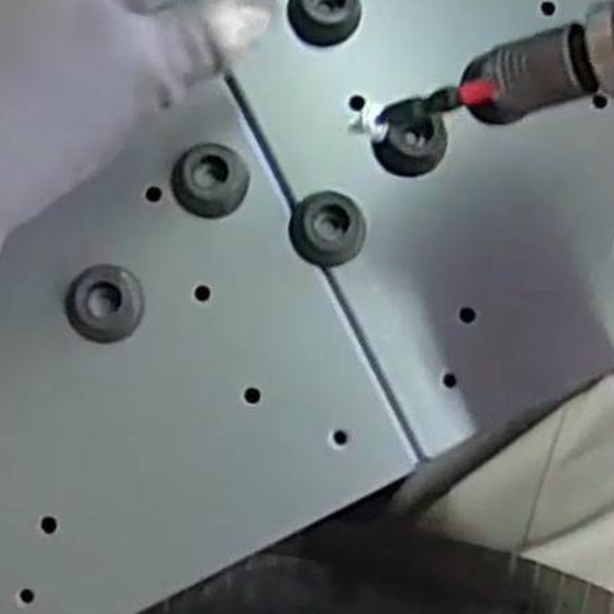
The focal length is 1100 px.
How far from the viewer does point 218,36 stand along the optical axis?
0.304 m

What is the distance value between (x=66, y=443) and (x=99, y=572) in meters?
0.041

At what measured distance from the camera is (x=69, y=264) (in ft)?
1.165

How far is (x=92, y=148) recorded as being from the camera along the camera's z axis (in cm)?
28.3

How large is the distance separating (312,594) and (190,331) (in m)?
0.221

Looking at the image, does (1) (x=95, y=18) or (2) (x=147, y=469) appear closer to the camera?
(1) (x=95, y=18)

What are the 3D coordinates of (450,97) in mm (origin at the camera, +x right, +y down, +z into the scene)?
(36, -53, 276)

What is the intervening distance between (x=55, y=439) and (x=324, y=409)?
87mm

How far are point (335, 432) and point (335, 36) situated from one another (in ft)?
0.436

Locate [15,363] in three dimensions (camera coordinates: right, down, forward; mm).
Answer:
(-94, 18, 351)

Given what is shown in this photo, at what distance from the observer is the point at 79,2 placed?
0.266 m

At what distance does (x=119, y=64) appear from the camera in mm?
278

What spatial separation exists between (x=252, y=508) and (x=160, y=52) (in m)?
0.148

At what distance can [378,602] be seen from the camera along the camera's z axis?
1.679ft

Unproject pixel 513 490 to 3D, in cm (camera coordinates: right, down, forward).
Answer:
(10.0, 8.8, 54.9)

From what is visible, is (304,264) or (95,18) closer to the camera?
(95,18)

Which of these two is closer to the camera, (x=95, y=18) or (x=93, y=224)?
(x=95, y=18)

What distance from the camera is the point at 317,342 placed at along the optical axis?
1.185 ft

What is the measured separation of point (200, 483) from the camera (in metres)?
0.352

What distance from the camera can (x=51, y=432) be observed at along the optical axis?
35.0 cm

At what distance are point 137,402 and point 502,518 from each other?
25.6 centimetres
